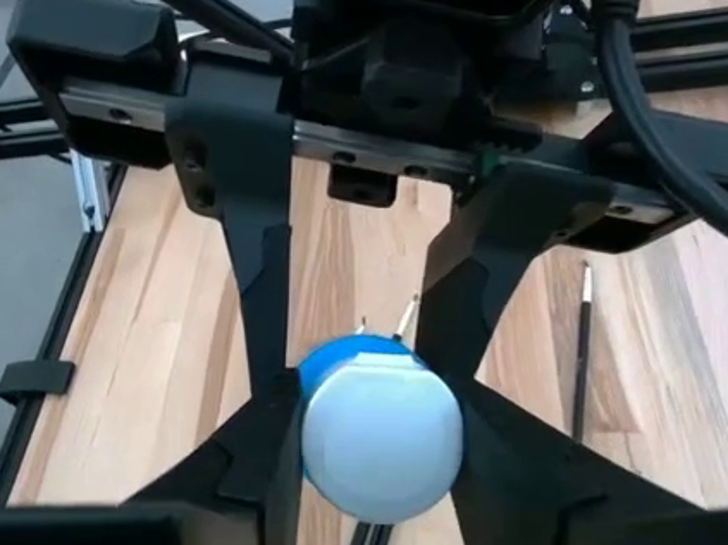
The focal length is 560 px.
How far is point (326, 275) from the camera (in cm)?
42.6
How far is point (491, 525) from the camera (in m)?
0.08
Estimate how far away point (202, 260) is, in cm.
45.9
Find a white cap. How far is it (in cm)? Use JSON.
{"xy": [381, 420], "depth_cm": 9.1}
